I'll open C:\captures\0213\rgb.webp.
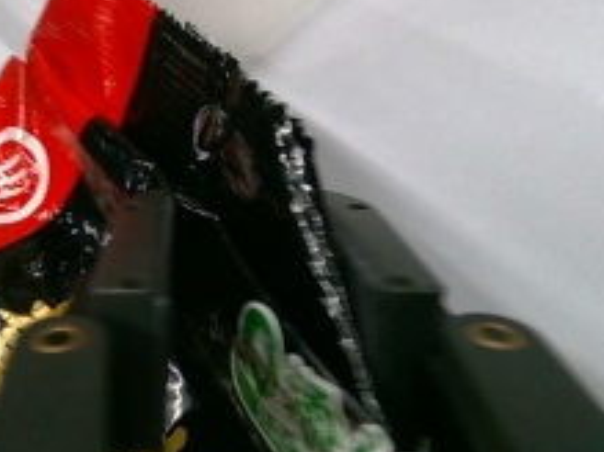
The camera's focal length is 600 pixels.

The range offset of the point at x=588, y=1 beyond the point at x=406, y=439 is 81 mm.
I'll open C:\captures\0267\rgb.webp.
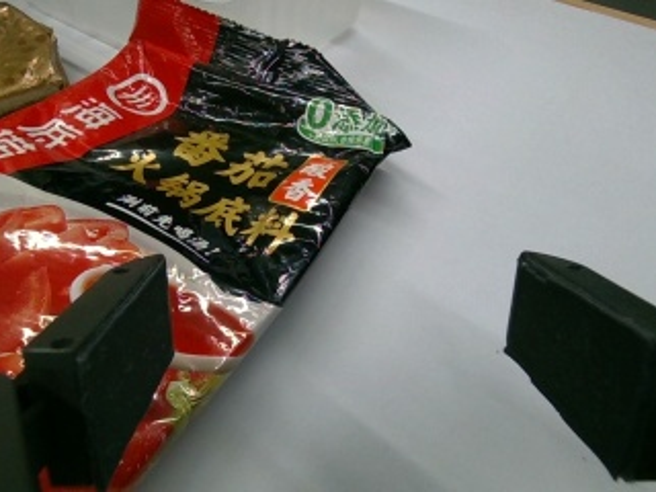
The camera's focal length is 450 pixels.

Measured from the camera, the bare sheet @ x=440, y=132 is 234 mm away.
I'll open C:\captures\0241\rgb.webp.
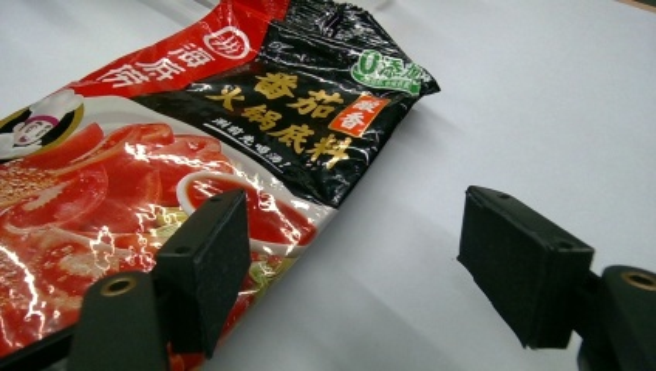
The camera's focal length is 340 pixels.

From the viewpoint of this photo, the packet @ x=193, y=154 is 127 mm away.
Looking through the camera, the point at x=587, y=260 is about 63 mm away.
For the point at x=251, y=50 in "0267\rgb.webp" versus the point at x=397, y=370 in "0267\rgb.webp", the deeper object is the point at x=251, y=50 in "0267\rgb.webp".
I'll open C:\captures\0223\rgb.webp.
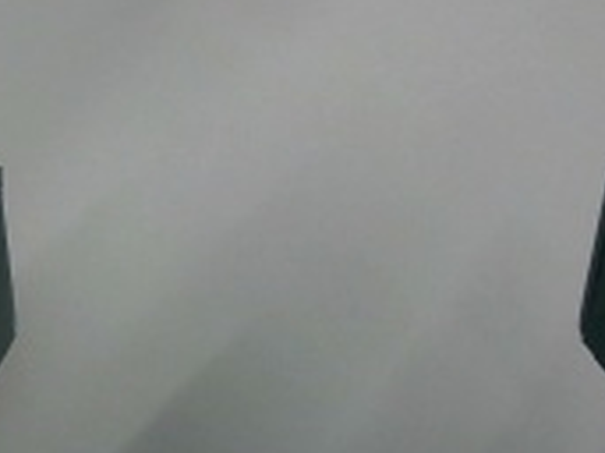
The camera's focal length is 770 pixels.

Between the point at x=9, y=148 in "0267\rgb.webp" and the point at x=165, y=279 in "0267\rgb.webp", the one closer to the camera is the point at x=165, y=279 in "0267\rgb.webp".
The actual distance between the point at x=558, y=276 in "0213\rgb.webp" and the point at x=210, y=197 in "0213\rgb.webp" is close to 70 mm.
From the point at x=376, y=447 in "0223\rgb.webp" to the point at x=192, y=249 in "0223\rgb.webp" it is 48 mm.
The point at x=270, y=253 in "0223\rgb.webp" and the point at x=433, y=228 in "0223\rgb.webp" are 31 mm apart.
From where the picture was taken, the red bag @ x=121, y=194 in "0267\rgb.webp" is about 148 mm away.
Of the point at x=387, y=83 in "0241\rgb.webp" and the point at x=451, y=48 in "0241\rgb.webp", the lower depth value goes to the point at x=387, y=83 in "0241\rgb.webp".
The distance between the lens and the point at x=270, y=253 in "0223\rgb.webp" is 140 mm.
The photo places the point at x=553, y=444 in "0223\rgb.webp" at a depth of 120 mm.
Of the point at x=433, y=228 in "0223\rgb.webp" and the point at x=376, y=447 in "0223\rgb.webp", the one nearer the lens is the point at x=376, y=447 in "0223\rgb.webp".
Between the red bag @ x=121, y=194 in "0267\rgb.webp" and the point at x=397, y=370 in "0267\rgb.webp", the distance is 110 mm.
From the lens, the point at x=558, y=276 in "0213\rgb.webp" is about 123 mm away.
